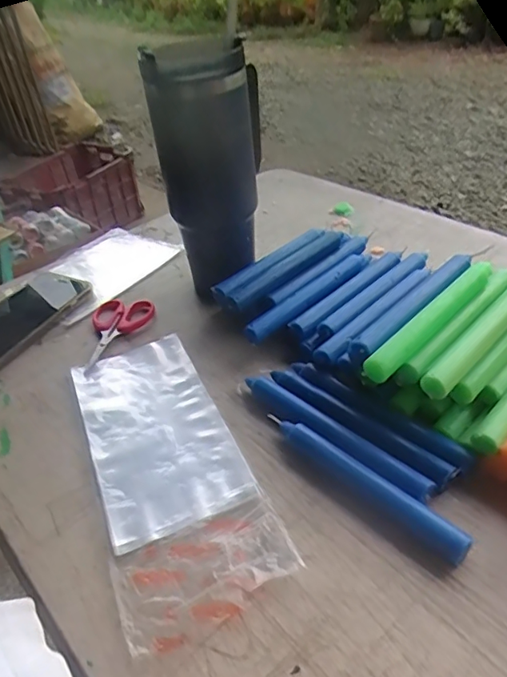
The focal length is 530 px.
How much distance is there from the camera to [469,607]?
300 mm

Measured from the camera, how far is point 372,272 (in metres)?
0.527

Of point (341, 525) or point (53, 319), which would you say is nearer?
point (341, 525)

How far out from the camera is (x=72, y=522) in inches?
14.33

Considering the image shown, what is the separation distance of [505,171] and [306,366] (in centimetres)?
237.0

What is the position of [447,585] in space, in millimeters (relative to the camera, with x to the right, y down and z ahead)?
(113, 144, 311)

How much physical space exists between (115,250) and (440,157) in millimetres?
2377

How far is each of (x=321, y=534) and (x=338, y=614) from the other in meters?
0.049

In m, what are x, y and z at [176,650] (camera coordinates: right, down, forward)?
(-0.043, 0.172, 0.294)

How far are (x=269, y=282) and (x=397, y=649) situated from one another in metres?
0.313

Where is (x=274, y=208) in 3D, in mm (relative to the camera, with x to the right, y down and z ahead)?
(29, -178, 731)

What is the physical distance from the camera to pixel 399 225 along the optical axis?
669 millimetres

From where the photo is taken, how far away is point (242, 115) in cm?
45.2

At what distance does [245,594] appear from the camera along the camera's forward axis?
0.310m

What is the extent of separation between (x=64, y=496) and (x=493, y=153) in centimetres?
277.1

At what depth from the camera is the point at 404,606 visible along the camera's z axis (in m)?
0.305

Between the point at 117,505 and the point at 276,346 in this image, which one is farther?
the point at 276,346

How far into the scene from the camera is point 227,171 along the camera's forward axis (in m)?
0.477

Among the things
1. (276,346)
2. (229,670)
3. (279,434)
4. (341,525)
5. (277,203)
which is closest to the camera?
(229,670)

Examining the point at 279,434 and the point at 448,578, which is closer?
the point at 448,578

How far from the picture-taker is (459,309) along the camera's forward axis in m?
0.430

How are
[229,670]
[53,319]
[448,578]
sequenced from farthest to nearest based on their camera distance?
[53,319]
[448,578]
[229,670]

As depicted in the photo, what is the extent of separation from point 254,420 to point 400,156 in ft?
8.418
